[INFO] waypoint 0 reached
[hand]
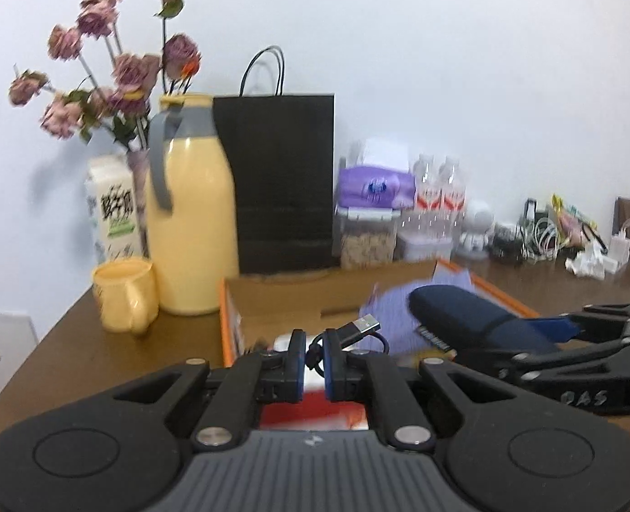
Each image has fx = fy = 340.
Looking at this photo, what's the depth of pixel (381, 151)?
About 627 mm.

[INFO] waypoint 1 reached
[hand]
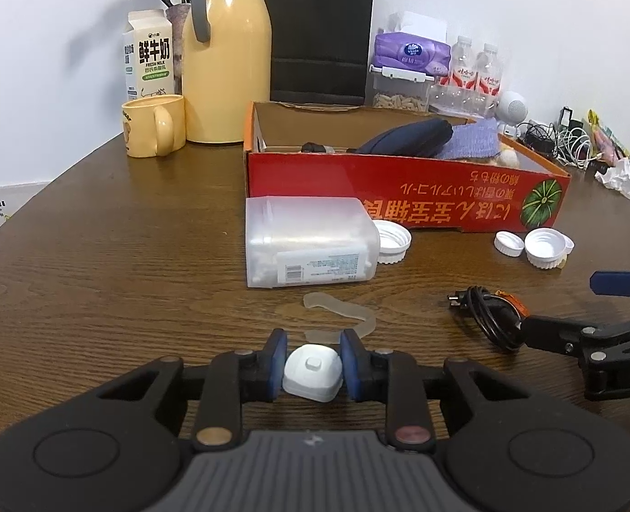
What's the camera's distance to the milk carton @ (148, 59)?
The camera is 451 mm from the milk carton @ (148, 59).

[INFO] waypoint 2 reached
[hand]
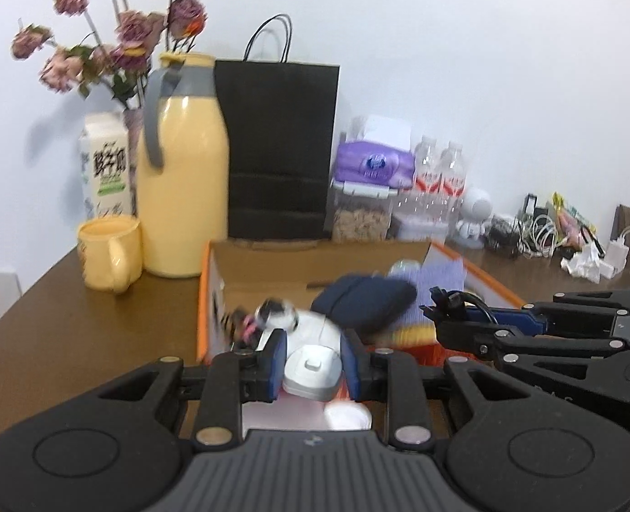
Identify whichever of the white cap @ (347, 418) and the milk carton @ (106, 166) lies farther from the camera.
The milk carton sits farther back.

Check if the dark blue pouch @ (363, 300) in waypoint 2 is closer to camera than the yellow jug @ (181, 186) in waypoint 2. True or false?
true

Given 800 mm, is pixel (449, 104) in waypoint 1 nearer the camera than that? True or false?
true

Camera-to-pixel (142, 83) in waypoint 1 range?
It's 466 mm away.

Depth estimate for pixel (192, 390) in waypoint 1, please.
Maybe 91 mm.

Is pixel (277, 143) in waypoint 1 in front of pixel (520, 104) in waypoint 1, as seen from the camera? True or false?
true

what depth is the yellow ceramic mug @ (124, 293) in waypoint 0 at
390 mm.

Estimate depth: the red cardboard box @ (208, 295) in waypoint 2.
Maybe 299 mm.

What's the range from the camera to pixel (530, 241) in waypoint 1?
It's roughly 264 mm from the lens.

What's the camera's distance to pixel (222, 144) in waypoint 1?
Around 468 mm.

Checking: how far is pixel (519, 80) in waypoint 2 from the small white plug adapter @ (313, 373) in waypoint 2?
It's about 873 mm.

